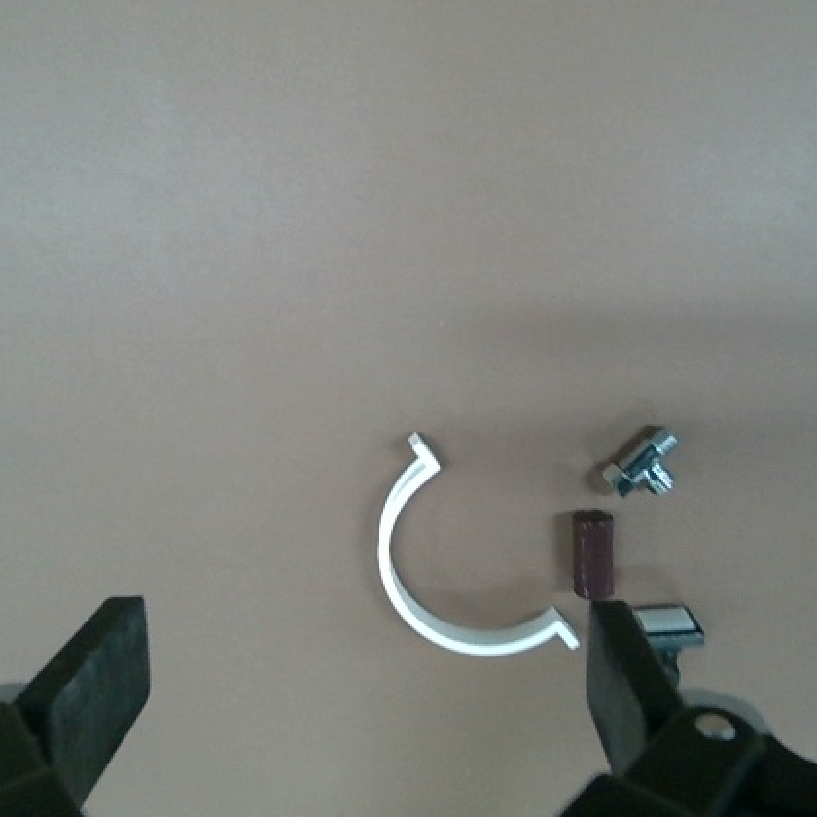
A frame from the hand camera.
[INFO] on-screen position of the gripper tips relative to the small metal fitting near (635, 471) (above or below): below
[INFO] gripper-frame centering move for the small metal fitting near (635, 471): right 16.9cm; down 5.3cm
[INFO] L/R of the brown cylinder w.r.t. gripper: right
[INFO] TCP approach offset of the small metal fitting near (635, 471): 37.9cm
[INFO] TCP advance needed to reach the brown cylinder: 37.6cm
